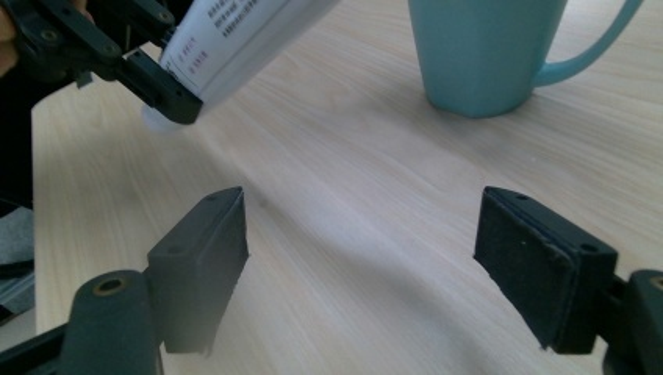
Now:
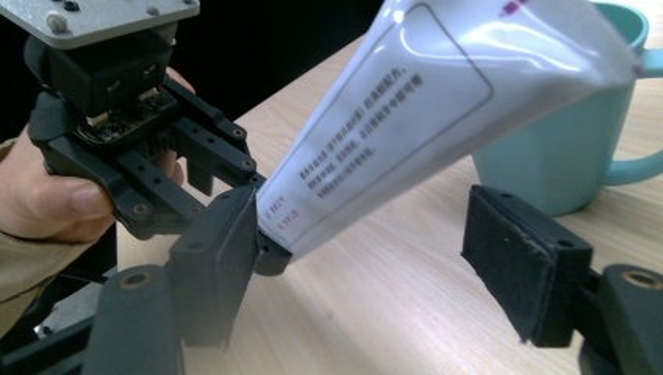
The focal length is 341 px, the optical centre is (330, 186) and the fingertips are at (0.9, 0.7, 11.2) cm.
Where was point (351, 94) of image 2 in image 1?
out of view
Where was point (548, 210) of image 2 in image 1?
[482, 109]
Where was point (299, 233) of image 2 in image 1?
[209, 78]
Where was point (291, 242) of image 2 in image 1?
[202, 89]
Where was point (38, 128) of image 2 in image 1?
out of view
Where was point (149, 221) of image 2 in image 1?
[59, 51]
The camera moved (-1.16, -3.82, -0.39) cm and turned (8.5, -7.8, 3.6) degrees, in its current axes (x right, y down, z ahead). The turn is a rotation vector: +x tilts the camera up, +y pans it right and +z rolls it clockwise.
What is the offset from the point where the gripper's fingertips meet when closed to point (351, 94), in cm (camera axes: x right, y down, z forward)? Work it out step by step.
Same point in image 1: out of view, so can't triangulate
Depth: about 9.4 cm
Right of the camera = (x - centre x) * depth / focal length = (351 - 330) * 9.4 / 341 = 0.6 cm
Down from the camera = (y - centre y) * depth / focal length = (94 - 186) * 9.4 / 341 = -2.5 cm
From the fingertips = (right, down, depth) - fingertips = (0.6, -2.5, 9.4) - (0.9, 0.7, 11.2) = (-0.3, -3.2, -1.8) cm
Would closing now pinch that exact spot? no
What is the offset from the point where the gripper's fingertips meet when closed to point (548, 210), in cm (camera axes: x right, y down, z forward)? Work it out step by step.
Same point in image 1: (482, 109)
Lens distortion: small
Corrected for the turn = (482, 109) rotated by (-8.5, 7.8, -3.6) degrees = (533, 146)
Shift in y = 146 - 210 = -64 px
Pixels from centre = 146 - 186 = -40 px
Depth = (focal length * move down - pixels from centre * move ahead) / shift = (341 * (-3.82) - (-40) * (-0.39)) / (-64) = (-1302.62 - 15.6) / (-64) = -1318.22 / (-64) = 20.6 cm
Right of the camera = (x - centre x) * depth / focal length = (548 - 330) * 20.6 / 341 = 13.2 cm
Down from the camera = (y - centre y) * depth / focal length = (210 - 186) * 20.6 / 341 = 1.4 cm
From the fingertips = (right, down, depth) - fingertips = (13.2, 1.4, 20.6) - (0.9, 0.7, 11.2) = (12.3, 0.7, 9.4) cm
Would closing now pinch that exact spot? no
